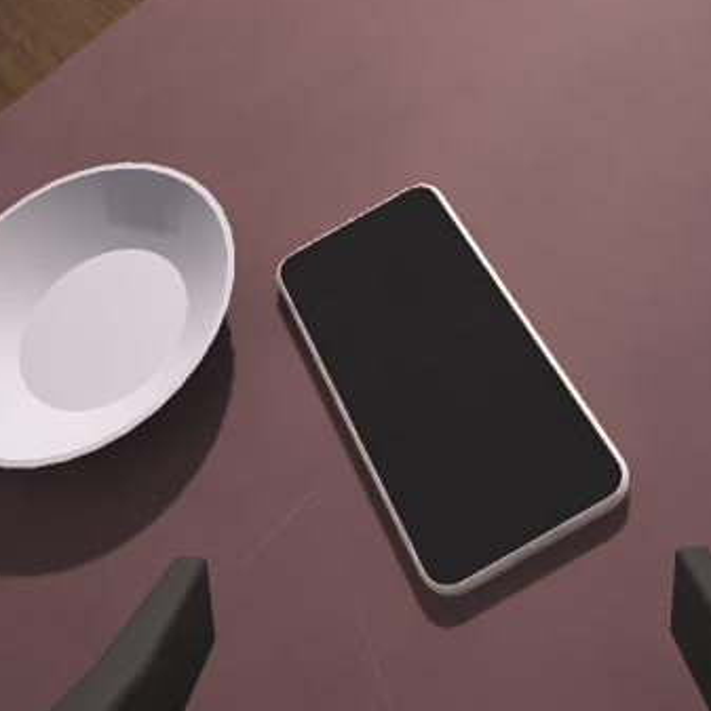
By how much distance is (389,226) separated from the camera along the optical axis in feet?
1.075

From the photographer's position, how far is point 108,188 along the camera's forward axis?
37.3cm

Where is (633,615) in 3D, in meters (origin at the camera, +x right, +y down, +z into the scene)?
(0.086, 0.080, 0.238)

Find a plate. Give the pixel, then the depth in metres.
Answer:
[74, 315], 0.365 metres

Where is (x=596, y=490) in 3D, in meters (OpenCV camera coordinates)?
(0.078, 0.043, 0.251)

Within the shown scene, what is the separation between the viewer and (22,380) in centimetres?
35.6

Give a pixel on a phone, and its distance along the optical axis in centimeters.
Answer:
[448, 391], 28.4 centimeters

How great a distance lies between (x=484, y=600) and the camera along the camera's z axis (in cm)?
25.5

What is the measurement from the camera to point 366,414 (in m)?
0.291

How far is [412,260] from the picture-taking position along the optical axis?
0.316 metres

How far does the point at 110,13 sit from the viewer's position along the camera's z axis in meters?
1.826

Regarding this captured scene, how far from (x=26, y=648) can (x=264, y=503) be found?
3.92 inches

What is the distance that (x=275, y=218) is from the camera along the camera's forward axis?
0.360m
